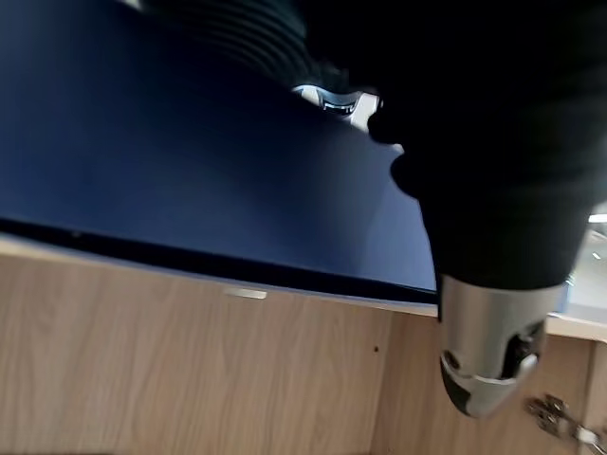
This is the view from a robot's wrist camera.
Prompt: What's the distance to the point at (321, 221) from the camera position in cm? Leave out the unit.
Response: 9.8

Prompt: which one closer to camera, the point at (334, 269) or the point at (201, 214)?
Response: point at (201, 214)

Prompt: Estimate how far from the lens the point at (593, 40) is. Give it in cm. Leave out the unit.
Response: 4.4

